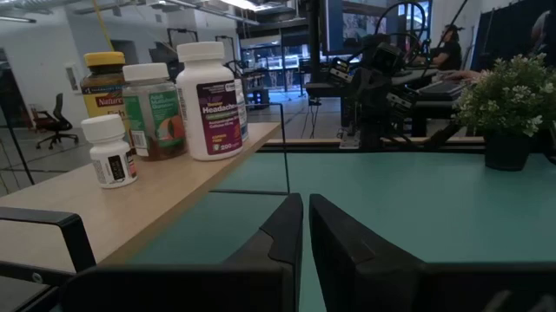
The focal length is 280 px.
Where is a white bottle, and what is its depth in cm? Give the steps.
Position in the image: (205, 83)
Edges: (198, 42), (218, 159)
Size in pixels = sqrt((218 - 198)**2 + (159 - 42)**2) = 119 px
Actual size ~ 12.6 cm
Distance = focal length * actual size / size in pixels = 280 * 12.6 / 119 = 29.6 cm
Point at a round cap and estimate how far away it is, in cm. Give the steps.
Position in the image: (197, 51)
Edges: (178, 53), (223, 49)
Size in pixels = sqrt((223 - 178)**2 + (53 - 49)**2) = 45 px
Actual size ~ 4.7 cm
Distance = focal length * actual size / size in pixels = 280 * 4.7 / 45 = 29.2 cm
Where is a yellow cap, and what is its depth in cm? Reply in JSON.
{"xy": [97, 59], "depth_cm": 35.1}
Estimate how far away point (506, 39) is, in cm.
270.0
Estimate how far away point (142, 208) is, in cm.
23.0
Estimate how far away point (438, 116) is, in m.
1.003
